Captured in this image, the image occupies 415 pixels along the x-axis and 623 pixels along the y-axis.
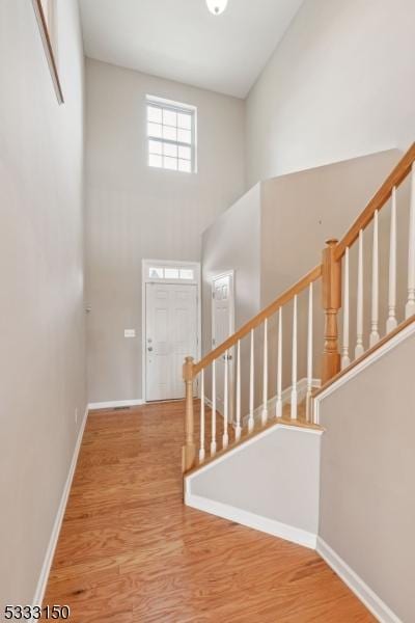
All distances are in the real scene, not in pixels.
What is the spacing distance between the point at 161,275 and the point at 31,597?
4.07 metres

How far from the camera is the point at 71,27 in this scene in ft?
9.46

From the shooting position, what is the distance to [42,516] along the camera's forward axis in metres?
1.56

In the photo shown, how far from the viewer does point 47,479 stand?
1688 mm

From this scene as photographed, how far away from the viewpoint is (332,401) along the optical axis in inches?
69.4

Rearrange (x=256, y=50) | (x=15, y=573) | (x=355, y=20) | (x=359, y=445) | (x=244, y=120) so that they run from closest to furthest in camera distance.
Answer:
(x=15, y=573)
(x=359, y=445)
(x=355, y=20)
(x=256, y=50)
(x=244, y=120)

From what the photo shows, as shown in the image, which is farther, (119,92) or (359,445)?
(119,92)

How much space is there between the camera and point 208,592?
1.56 meters

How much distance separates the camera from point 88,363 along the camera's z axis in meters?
4.50

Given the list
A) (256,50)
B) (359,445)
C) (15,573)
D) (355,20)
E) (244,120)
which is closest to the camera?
(15,573)

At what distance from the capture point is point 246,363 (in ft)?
11.2

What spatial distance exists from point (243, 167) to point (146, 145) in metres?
1.79

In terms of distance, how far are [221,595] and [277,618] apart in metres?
0.30

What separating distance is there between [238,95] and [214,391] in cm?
543

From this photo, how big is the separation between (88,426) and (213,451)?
2368mm

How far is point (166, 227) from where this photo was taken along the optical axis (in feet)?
16.1

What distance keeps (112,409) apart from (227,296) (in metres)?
2.57

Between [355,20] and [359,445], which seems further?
[355,20]

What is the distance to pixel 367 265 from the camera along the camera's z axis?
8.60 feet

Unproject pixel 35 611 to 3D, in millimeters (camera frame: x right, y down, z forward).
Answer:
(-838, 1461, 1388)

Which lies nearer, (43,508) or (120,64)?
(43,508)

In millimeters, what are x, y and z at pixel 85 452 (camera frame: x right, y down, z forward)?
(-1348, 1554, 3143)

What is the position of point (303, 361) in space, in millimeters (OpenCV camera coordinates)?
(1013, 531, 3000)
